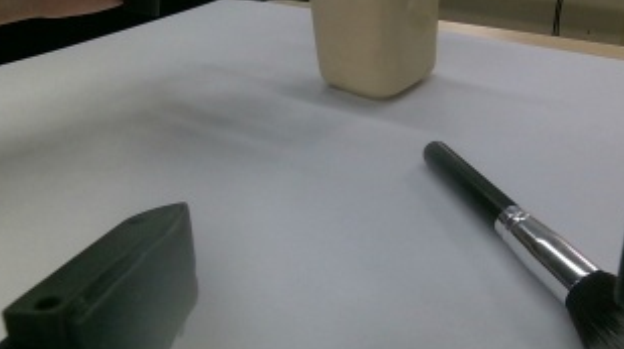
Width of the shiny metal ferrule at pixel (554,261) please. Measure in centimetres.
Something like 1.8 cm.
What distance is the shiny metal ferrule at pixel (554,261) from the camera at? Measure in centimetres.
Depth: 18.3 cm.
